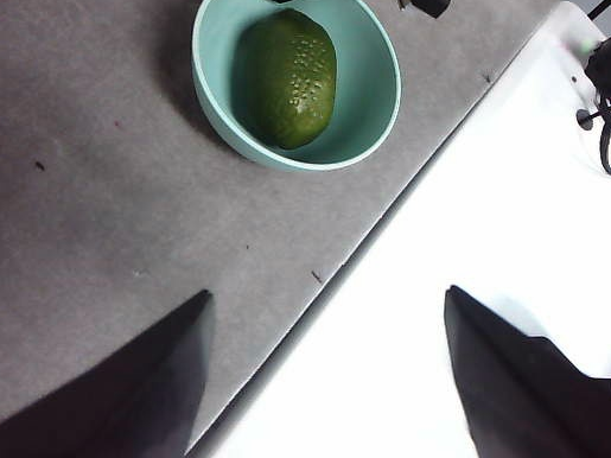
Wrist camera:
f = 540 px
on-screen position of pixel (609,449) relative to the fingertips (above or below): below
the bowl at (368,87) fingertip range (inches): 9
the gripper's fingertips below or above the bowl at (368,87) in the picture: below
